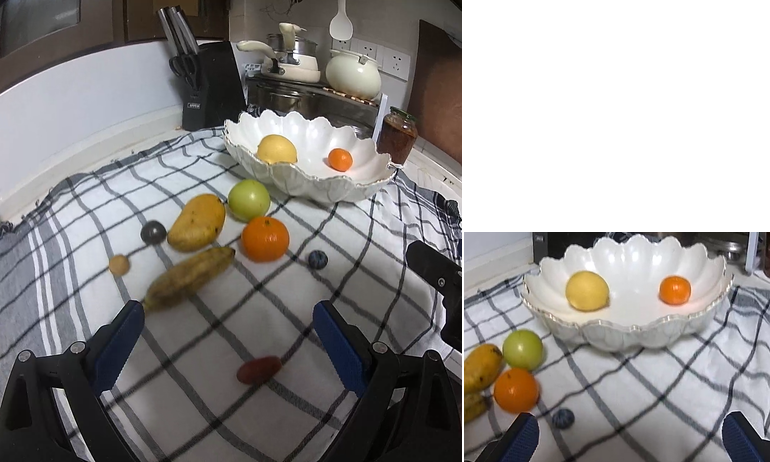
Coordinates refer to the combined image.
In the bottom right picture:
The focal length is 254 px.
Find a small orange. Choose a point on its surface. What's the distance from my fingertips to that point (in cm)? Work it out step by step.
Where the fingertips would meet: at (632, 413), depth ≈ 12.9 cm
Small orange: at (675, 290), depth ≈ 34.0 cm
Forward = object depth - fingertip depth = 34.0 - 12.9 = 21.1 cm
Right of the fingertips ≈ 6.1 cm
Down from the fingertips ≈ -10.9 cm
Straight-line distance = sqrt(forward^2 + right^2 + down^2) = sqrt(21.1^2 + 6.1^2 + (-10.9)^2) = 24.5 cm
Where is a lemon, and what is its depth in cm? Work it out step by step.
Location: (586, 290)
Opposite edges: (564, 294), (608, 288)
Span in pixels = sqrt((608 - 564)^2 + (294 - 288)^2) = 44 px
Actual span ≈ 6.2 cm
Distance = focal length * actual span / span in pixels = 254 * 6.2 / 44 = 35.8 cm
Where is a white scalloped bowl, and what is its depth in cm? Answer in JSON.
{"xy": [692, 320], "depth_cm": 24.5}
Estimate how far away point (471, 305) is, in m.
0.419
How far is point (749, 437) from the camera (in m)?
0.083
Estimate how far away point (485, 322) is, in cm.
37.3
